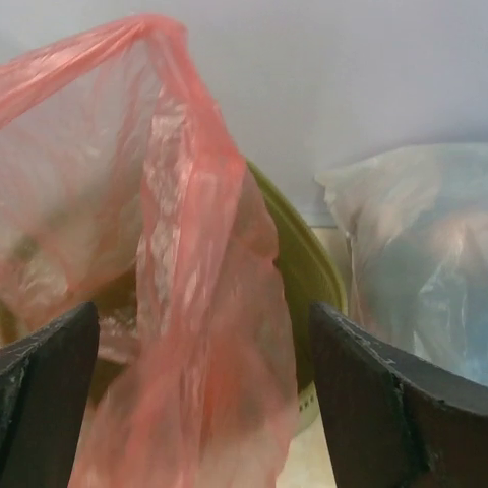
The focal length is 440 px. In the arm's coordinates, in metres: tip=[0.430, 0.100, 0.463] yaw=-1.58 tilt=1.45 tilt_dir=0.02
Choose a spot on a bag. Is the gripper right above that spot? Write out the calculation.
Bag: at (475, 228)
Where the gripper would land: (296, 467)
Offset right in the picture ~ 0.174 m
Offset up in the picture ~ 0.138 m
Picture right, in the arm's axes = (cos(yaw), sin(yaw)) = (cos(-1.58), sin(-1.58)) = (-0.009, -1.000)
Picture up, in the arm's axes = (-sin(yaw), cos(yaw)) = (1.000, -0.009)
Move = offset right * picture right + offset up * picture up = 0.174 * (-0.009, -1.000) + 0.138 * (1.000, -0.009) = (0.136, -0.175) m
New position = tip + move = (0.430, 0.100) + (0.136, -0.175) = (0.566, -0.075) m
Distance to move = sqrt(0.136**2 + (-0.175)**2) = 0.222 m
Lined up (within 0.02 m)? 0.222 >= 0.02, so no
